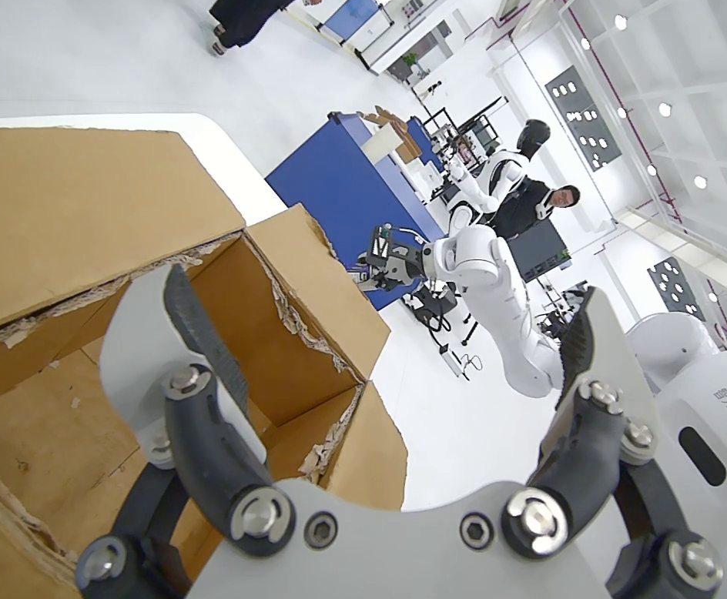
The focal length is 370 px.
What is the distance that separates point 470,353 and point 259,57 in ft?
11.454

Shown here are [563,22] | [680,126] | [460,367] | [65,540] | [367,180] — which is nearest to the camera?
[65,540]

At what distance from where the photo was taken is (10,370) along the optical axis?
0.888ft

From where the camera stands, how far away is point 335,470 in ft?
1.102

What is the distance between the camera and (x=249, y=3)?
2468 mm

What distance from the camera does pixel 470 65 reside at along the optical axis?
5.919 meters

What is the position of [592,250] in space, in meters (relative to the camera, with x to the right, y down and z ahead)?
(3.916, -0.821, 5.887)

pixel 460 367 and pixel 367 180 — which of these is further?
pixel 460 367

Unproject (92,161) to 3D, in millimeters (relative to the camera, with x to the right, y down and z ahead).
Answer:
(-210, -107, 287)

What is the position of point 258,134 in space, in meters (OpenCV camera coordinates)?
(-0.742, -1.159, 2.562)

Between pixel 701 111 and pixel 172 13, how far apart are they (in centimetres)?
586.0

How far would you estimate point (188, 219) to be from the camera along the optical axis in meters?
0.348

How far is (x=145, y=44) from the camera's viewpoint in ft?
6.669

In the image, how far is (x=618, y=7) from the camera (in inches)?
167.39

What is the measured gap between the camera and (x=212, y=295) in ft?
1.520

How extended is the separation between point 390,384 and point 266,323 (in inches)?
79.97

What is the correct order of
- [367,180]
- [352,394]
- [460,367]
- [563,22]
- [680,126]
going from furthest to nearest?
[563,22], [680,126], [460,367], [367,180], [352,394]

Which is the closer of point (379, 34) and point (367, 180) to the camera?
point (367, 180)

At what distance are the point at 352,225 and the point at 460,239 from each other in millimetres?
641

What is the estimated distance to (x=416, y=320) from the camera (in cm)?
319.4

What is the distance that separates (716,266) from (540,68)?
4.249 meters

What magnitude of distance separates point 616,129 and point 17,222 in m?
7.581

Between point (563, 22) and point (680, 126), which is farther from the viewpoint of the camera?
point (563, 22)
